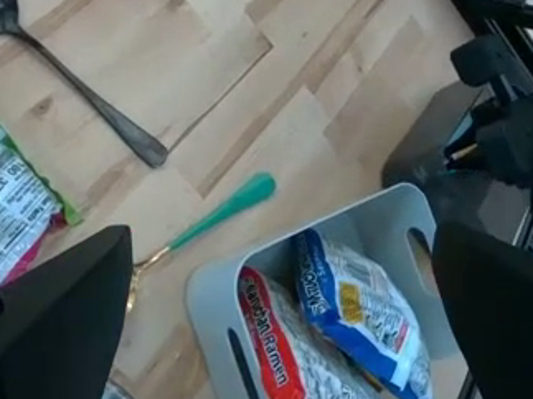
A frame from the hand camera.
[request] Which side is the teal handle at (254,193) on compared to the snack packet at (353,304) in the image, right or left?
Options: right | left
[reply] left
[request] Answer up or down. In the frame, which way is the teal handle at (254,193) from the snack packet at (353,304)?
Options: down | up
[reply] up
